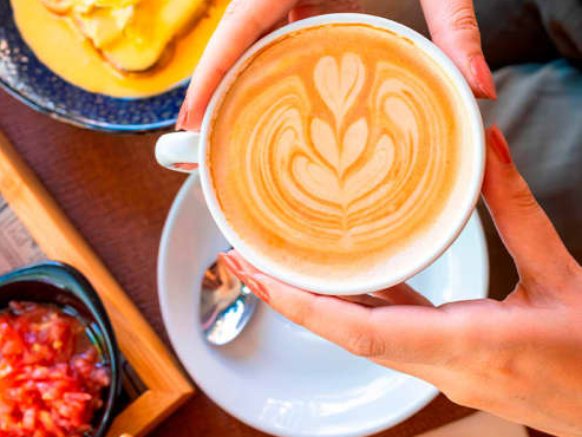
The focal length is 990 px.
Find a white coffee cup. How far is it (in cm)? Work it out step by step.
Position in the image: (416, 261)
Endpoints: (156, 157), (482, 169)
Size in pixels = sqrt((482 - 156)**2 + (169 - 157)**2) = 326 px
True size ~ 12.5 cm
Distance = focal length * true size / size in pixels = 990 * 12.5 / 326 = 38.0 cm
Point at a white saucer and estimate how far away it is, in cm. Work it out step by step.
Position in the image: (288, 352)
Endpoints: (161, 310), (437, 392)
Size in pixels = sqrt((437 - 161)**2 + (392 - 310)**2) = 288 px
True size ~ 13.7 cm
Distance = focal length * true size / size in pixels = 990 * 13.7 / 288 = 47.1 cm
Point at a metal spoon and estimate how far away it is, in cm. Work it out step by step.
Position in the image: (224, 305)
Endpoints: (220, 260), (226, 344)
Size in pixels = sqrt((226 - 220)**2 + (344 - 260)**2) = 84 px
True size ~ 4.1 cm
Distance = focal length * true size / size in pixels = 990 * 4.1 / 84 = 48.3 cm
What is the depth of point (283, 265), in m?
0.386
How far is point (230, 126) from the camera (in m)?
0.391
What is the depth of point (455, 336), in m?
0.374
